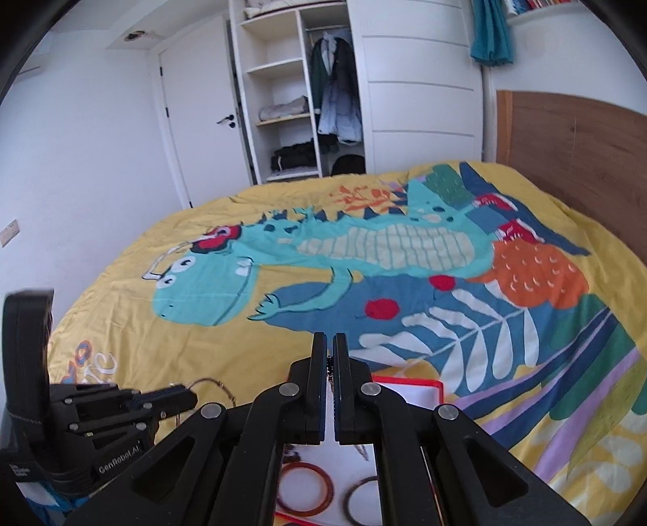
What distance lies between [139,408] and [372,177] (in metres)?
1.097

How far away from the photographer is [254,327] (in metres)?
0.440

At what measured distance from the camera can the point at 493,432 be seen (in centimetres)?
21.7

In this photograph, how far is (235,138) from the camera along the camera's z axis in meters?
1.631

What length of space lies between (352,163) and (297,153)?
46.7 centimetres

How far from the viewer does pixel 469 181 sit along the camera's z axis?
28.52 inches

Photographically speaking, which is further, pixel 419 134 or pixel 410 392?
pixel 419 134

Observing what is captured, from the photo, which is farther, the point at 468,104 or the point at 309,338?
the point at 468,104

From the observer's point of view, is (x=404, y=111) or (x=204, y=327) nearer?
(x=204, y=327)

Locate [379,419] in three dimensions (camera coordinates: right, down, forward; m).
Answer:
(0.015, 0.043, 0.066)

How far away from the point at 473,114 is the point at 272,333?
61.08 inches

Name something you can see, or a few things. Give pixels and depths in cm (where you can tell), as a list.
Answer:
- white wardrobe (299, 93): 147.9 cm
- orange bangle (305, 491)
- dark bangle (364, 502)

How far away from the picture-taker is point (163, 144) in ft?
5.833

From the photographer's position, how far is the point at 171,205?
2.021 m

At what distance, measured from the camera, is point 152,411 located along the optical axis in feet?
0.388

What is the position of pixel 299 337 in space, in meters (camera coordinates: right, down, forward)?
(-0.050, 0.102, 0.409)

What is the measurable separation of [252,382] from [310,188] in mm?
864

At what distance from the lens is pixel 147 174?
1.662 m
